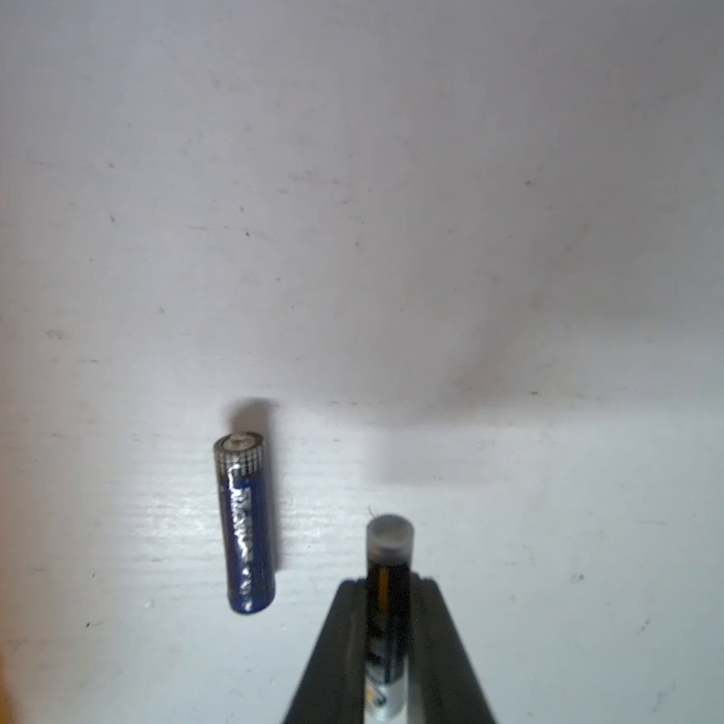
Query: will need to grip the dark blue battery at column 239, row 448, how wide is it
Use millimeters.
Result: I'd say 12mm.
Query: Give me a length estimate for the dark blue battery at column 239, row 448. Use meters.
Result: Somewhere around 0.049m.
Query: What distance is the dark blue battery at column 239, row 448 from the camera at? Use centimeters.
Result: Around 11.4cm.
